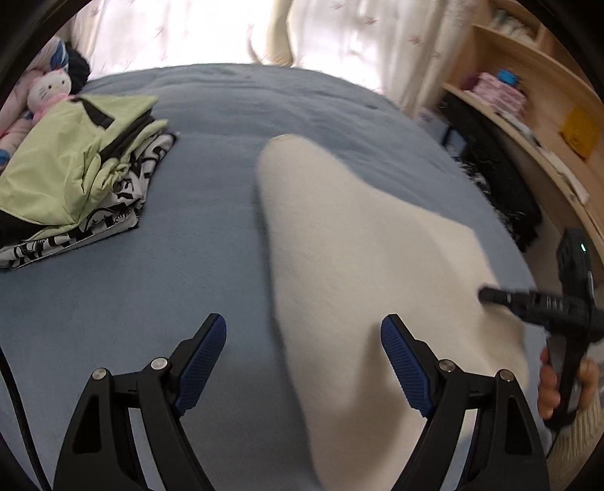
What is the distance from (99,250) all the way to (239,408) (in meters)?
0.219

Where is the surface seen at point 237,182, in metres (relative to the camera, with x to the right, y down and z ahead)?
(-0.083, -0.098, 0.289)

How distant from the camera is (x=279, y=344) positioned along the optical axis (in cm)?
19.0

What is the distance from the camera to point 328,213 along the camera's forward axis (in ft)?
0.593

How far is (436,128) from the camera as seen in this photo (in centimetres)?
93.8

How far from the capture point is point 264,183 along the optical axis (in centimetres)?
22.1

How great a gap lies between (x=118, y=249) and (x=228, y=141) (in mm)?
244

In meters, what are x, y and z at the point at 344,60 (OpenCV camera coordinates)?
(0.223, -0.991, 0.847)

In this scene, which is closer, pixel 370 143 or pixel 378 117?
pixel 370 143

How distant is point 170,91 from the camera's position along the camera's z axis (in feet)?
1.369

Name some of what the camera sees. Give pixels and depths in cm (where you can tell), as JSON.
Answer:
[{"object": "plush toy", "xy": [49, 91]}, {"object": "bed", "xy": [151, 283], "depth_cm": 18.8}]

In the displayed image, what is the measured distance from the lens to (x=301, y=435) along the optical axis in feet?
0.486

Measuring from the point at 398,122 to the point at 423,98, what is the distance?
2.160 feet

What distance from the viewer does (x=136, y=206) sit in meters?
0.227

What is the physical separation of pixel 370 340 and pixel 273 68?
3.320 ft

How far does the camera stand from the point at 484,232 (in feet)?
1.323

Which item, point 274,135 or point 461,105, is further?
point 461,105

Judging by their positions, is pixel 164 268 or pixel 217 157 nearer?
pixel 164 268
